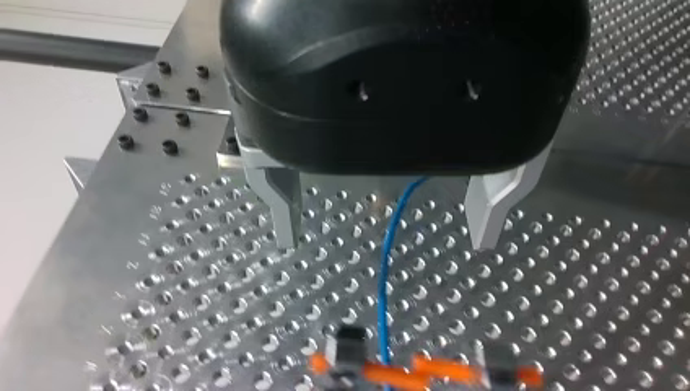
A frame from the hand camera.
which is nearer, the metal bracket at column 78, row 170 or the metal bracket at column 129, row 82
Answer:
The metal bracket at column 78, row 170.
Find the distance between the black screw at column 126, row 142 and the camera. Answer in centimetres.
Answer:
33.3 centimetres.
